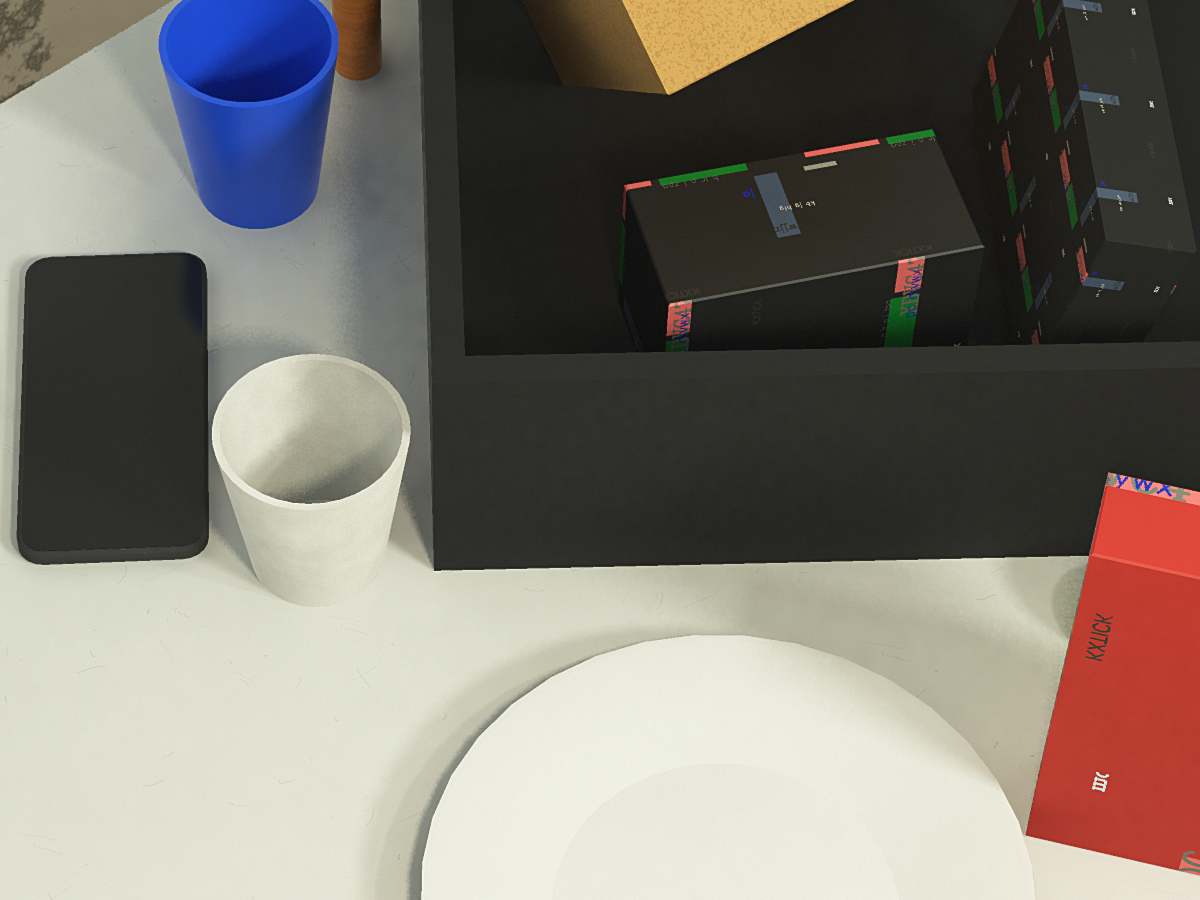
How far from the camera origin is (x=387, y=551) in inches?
57.29

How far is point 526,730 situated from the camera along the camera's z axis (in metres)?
1.38

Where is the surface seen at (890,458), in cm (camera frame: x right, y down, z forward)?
(11.3, 0.3, 140.6)

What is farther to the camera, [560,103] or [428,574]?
[560,103]

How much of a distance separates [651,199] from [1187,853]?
0.34 m

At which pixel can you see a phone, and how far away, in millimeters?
[114, 409], 1485 millimeters

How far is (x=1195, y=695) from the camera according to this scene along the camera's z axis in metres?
1.28

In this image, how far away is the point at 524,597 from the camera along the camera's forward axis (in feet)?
4.74

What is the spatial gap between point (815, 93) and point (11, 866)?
51.3 centimetres

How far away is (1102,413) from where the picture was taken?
1.39 m

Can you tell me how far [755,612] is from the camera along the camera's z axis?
56.79 inches

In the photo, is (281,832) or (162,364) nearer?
(281,832)

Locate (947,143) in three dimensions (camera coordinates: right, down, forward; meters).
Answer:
(0.153, -0.135, 1.597)

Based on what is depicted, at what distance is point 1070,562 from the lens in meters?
1.46

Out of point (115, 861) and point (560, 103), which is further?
point (560, 103)

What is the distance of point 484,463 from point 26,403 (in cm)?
21.2

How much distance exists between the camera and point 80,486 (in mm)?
1460

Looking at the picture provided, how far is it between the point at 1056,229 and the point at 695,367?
0.20 metres

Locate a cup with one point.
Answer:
(252, 140)
